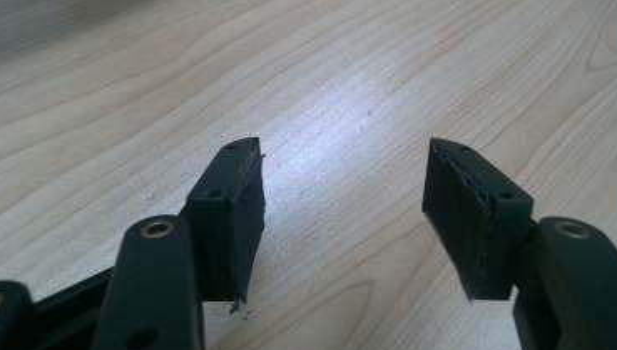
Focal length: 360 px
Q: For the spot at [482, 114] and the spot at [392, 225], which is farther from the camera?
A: The spot at [482, 114] lies farther out.
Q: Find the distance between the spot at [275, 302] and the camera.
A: I'd estimate 125 millimeters.
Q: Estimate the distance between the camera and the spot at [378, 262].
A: Looks like 136 millimeters.
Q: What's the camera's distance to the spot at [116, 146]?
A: Close to 138 millimeters.
